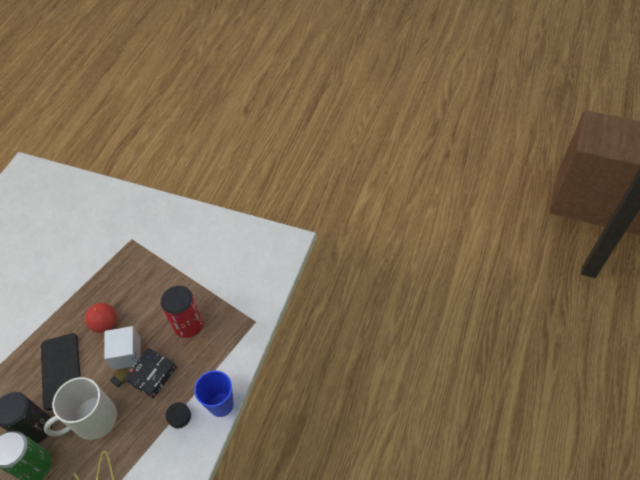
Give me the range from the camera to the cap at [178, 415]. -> About 1.24 m.
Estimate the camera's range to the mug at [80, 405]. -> 1.28 m from the camera.
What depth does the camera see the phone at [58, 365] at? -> Approximately 1.33 m.
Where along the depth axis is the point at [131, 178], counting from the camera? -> I'd estimate 2.49 m.
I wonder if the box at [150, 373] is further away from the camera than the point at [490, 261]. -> No.
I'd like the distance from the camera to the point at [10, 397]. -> 1.17 m.
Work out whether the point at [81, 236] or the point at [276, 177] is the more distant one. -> That's the point at [276, 177].
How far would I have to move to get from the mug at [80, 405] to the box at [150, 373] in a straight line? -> Straight line: 0.15 m.
